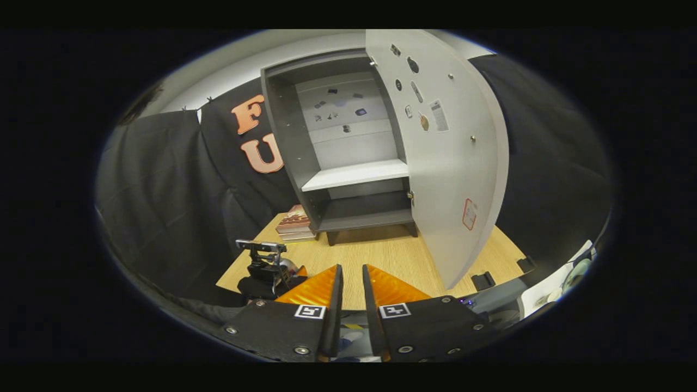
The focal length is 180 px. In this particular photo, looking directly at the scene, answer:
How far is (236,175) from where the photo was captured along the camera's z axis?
2.624ft

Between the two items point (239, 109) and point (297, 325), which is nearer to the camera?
point (297, 325)

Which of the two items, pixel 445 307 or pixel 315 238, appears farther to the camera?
pixel 315 238

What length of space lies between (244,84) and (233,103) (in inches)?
5.58

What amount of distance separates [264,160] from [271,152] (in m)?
0.059

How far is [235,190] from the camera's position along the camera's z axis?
0.832 metres

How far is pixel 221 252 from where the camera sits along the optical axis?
3.114 feet

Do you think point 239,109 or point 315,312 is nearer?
point 315,312

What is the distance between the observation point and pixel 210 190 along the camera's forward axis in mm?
793

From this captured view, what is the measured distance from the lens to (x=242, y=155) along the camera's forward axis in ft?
2.526

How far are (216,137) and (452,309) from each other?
3.632 ft

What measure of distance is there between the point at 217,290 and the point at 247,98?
4.643ft

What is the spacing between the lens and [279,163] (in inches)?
32.79

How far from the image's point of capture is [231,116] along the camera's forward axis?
26.45 inches

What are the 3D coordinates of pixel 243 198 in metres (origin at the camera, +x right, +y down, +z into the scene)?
(-0.605, -0.012, 0.859)

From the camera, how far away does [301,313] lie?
65 millimetres

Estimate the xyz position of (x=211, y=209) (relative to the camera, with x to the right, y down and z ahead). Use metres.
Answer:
(-0.866, 0.064, 0.834)

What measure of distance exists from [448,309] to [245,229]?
44.75 inches

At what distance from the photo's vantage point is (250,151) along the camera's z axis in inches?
30.24

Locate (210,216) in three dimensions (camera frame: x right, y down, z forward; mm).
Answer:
(-892, 121, 849)

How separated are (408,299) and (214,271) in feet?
4.449
